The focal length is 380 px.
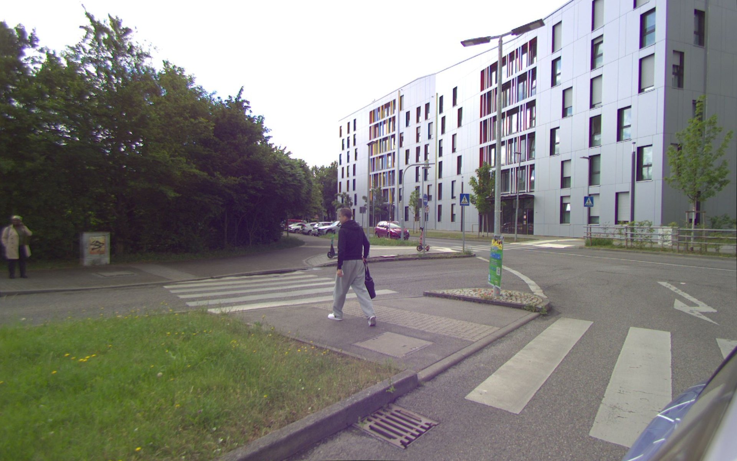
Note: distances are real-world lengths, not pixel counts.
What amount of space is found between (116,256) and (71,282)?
535 cm

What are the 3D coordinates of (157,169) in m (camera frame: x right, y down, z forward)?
(-7.14, -1.88, 13.19)

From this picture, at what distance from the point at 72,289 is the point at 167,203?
27.6 feet

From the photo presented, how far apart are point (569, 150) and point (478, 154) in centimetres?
1270

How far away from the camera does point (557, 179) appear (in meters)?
31.9

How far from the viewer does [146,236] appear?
1670cm

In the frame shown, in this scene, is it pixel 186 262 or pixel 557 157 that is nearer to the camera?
pixel 186 262

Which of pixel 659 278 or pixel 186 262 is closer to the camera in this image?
pixel 659 278

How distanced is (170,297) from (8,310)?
2.58 metres

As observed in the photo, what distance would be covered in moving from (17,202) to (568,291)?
20.0 m

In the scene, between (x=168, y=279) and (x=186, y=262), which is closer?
(x=168, y=279)

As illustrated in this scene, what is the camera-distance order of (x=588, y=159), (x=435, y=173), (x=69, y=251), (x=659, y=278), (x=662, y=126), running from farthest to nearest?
(x=435, y=173) → (x=588, y=159) → (x=662, y=126) → (x=69, y=251) → (x=659, y=278)

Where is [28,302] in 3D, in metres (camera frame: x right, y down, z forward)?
(-6.60, 1.46, 7.52)

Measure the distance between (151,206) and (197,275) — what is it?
576 centimetres

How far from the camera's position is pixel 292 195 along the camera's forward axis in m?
20.6

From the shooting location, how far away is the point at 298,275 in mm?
12344

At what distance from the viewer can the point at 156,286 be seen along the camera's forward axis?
1022 centimetres

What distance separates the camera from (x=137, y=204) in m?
16.1

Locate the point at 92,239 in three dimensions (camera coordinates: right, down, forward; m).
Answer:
(-9.26, 0.44, 13.02)

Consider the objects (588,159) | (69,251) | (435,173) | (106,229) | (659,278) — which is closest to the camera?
(659,278)

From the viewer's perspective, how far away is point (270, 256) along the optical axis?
17.5m

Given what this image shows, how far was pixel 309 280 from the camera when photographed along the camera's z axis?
35.9ft

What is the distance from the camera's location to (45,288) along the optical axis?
891cm
